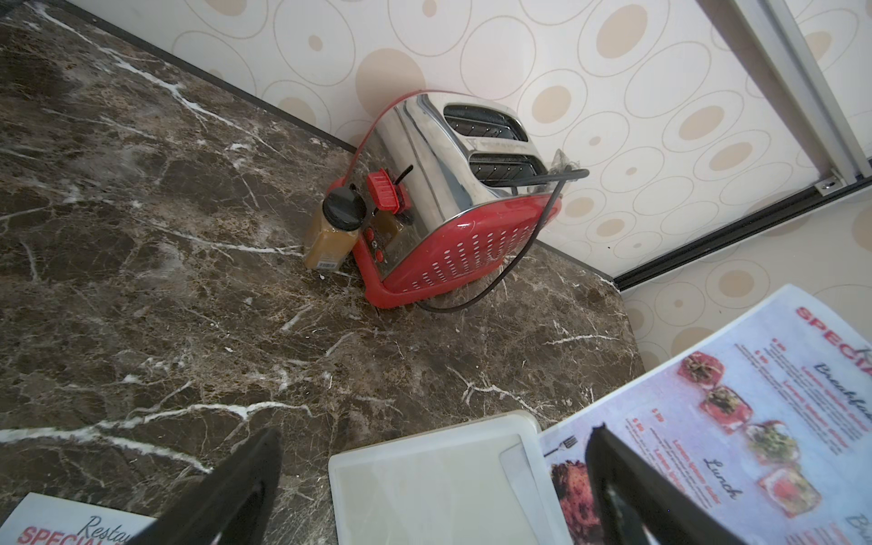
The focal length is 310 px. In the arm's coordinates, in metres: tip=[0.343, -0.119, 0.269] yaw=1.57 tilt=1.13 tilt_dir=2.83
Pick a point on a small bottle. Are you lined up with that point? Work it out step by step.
Small bottle: at (334, 231)
Spot straight below the gripper: (281, 469)
Error right in the image ≈ -0.012 m (measured in the arm's xy plane; from this camera angle, the point appears right of the landing spot)
Error up in the image ≈ 0.192 m
Image right, in the arm's axes = (cos(yaw), sin(yaw)) = (cos(1.57), sin(1.57)) = (0.001, 1.000)
Image up, in the arm's axes = (-sin(yaw), cos(yaw)) = (-1.000, 0.001)
Move = error right * image right + error up * image up = -0.012 * (0.001, 1.000) + 0.192 * (-1.000, 0.001) = (-0.192, -0.012) m
Target = tip + move = (0.343, -0.119) + (-0.192, -0.012) = (0.151, -0.131) m
Distance to move = sqrt((-0.192)^2 + (-0.012)^2) = 0.192 m
Lined up (within 0.02 m)? 0.192 >= 0.02, so no
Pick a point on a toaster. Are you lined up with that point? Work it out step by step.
Toaster: at (446, 154)
Spot straight below the gripper: (281, 469)
Error right in the image ≈ 0.060 m
Error up in the image ≈ 0.245 m
Image right, in the arm's axes = (cos(yaw), sin(yaw)) = (cos(1.57), sin(1.57)) = (0.001, 1.000)
Image up, in the arm's axes = (-sin(yaw), cos(yaw)) = (-1.000, 0.001)
Move = error right * image right + error up * image up = 0.060 * (0.001, 1.000) + 0.245 * (-1.000, 0.001) = (-0.245, 0.060) m
Target = tip + move = (0.343, -0.119) + (-0.245, 0.060) = (0.098, -0.059) m
Distance to move = sqrt((-0.245)^2 + 0.060^2) = 0.252 m
Lined up (within 0.02 m)? 0.252 >= 0.02, so no
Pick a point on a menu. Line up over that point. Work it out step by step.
Menu: at (746, 418)
Spot straight below the gripper: (281, 469)
Error right in the image ≈ 0.151 m
Error up in the image ≈ 0.012 m
Image right, in the arm's axes = (cos(yaw), sin(yaw)) = (cos(1.57), sin(1.57)) = (0.001, 1.000)
Image up, in the arm's axes = (-sin(yaw), cos(yaw)) = (-1.000, 0.001)
Move = error right * image right + error up * image up = 0.151 * (0.001, 1.000) + 0.012 * (-1.000, 0.001) = (-0.012, 0.151) m
Target = tip + move = (0.343, -0.119) + (-0.012, 0.151) = (0.331, 0.032) m
Distance to move = sqrt((-0.012)^2 + 0.151^2) = 0.151 m
Lined up already (within 0.02 m)? 0.151 >= 0.02, so no
